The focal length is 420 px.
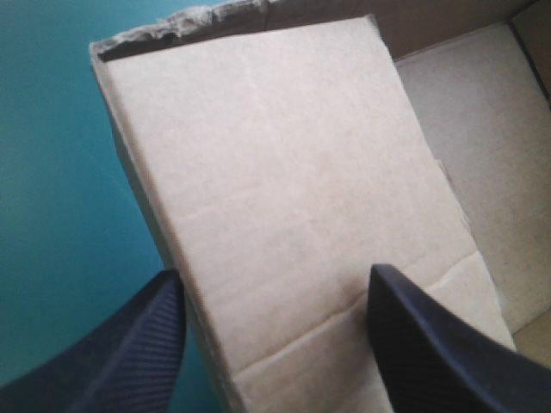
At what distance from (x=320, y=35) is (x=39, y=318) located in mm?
347

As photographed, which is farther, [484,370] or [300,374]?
[300,374]

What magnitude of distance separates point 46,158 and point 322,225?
1.222ft

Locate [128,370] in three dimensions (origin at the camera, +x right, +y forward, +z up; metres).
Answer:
(-0.026, 0.079, -0.034)

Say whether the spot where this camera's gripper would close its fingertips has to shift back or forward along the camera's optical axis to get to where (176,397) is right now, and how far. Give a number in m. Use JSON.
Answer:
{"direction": "forward", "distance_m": 0.232}

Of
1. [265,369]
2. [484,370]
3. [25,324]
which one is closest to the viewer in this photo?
[484,370]

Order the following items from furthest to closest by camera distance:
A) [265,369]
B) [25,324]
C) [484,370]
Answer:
[25,324]
[265,369]
[484,370]

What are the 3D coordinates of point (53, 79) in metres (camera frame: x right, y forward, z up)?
(-0.227, 0.447, 0.110)

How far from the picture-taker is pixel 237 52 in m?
0.131

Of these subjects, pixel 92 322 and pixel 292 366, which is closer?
pixel 292 366

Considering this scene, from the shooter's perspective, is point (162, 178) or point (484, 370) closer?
point (484, 370)

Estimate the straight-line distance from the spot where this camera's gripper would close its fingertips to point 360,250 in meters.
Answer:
0.030

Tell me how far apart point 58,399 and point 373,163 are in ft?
0.362

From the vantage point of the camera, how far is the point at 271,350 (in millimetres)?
113

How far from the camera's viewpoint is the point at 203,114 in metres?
0.122

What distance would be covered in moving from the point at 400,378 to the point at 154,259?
1.071 ft

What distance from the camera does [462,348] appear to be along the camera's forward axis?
75 millimetres

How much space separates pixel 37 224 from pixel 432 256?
366mm

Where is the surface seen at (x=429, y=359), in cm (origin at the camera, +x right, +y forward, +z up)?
(2.9, 7.9, -3.2)

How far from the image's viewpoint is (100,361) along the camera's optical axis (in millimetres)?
74

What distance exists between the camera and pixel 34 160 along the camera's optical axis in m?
0.414

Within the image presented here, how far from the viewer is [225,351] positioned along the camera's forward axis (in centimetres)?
10.9

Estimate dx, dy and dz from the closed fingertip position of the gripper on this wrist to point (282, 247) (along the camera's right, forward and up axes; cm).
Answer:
(0.1, 0.1, 1.4)

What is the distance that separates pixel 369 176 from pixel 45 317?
0.339 metres

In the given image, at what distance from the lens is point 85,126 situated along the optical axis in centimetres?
43.1

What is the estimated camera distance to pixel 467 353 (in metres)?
0.074

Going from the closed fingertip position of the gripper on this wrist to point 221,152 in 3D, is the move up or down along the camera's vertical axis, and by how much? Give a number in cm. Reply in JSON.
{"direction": "up", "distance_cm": 4.1}
